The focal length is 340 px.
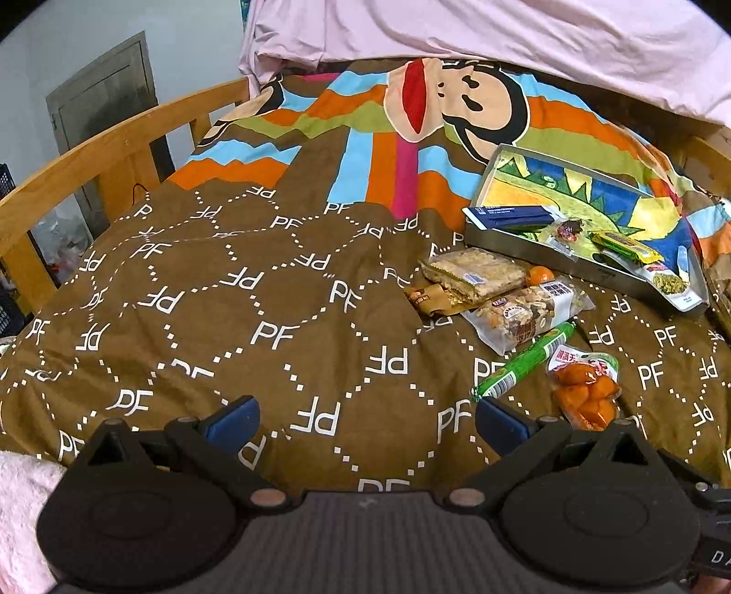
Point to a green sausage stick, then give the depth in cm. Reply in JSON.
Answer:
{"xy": [526, 363], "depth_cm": 25.3}

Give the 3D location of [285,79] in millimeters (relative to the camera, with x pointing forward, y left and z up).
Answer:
(651, 198, 569)

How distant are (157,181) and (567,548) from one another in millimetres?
622

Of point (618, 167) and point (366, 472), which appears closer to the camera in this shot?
point (366, 472)

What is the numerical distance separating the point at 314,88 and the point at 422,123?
33.4 cm

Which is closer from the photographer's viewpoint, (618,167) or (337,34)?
(618,167)

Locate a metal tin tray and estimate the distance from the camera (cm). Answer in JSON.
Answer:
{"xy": [526, 249], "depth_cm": 36.5}

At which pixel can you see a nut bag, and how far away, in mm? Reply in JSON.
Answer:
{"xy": [526, 315], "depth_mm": 272}

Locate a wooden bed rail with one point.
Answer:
(92, 151)

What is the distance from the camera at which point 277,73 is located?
0.651 metres

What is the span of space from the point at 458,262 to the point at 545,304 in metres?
0.100

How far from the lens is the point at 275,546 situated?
0.045 metres

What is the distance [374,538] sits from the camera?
49mm

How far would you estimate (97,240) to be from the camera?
0.965ft

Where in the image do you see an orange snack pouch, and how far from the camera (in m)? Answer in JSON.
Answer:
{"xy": [583, 391], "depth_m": 0.223}

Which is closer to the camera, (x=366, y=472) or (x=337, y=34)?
(x=366, y=472)

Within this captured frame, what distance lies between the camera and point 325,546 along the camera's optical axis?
4.7 cm

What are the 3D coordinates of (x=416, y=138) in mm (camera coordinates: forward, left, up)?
(485, -78, 285)

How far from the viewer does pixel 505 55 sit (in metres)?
0.524

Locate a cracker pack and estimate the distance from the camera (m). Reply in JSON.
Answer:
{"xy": [475, 272], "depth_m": 0.317}

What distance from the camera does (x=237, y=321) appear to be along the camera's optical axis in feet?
0.816

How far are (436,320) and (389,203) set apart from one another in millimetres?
209

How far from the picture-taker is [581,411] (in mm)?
211
